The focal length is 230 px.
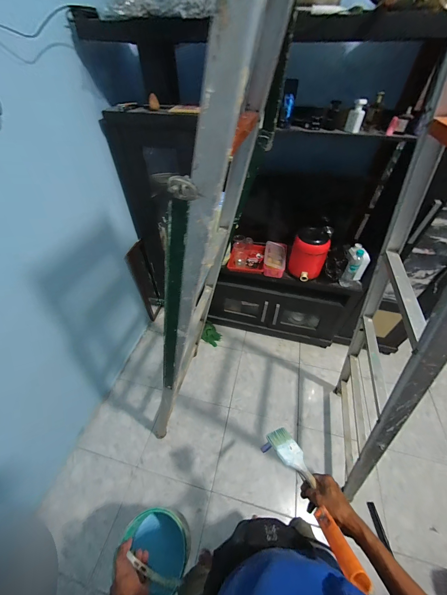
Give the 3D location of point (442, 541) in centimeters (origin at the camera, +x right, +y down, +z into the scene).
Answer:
(98.8, 110.2, 103.0)

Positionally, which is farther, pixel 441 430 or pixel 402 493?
pixel 441 430

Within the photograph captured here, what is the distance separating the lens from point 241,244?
1453mm

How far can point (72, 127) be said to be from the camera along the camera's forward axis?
0.959m

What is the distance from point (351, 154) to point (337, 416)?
4.838ft

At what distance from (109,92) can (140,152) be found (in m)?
0.393

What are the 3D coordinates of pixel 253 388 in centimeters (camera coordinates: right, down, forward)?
(19.6, 59.5, 149.1)

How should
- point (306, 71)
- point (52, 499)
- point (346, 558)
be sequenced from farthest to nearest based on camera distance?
point (306, 71) > point (52, 499) > point (346, 558)

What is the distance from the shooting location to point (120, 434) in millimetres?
1305

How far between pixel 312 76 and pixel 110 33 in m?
0.971

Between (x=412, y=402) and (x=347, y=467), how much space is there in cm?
83.7

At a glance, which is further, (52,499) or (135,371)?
(135,371)

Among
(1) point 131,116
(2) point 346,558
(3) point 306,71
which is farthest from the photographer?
(3) point 306,71

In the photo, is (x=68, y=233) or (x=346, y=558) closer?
(x=346, y=558)

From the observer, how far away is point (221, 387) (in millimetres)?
1489

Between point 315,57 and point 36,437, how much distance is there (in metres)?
2.266

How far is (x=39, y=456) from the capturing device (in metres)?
1.042

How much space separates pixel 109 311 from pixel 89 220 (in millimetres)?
526

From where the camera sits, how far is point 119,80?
118.6cm

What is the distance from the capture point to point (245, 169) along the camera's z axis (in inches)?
23.07

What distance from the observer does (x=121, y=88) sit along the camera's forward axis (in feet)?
3.948

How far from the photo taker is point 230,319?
1.709m

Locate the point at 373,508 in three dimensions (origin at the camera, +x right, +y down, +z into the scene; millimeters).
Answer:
(716, 1006, 1087)
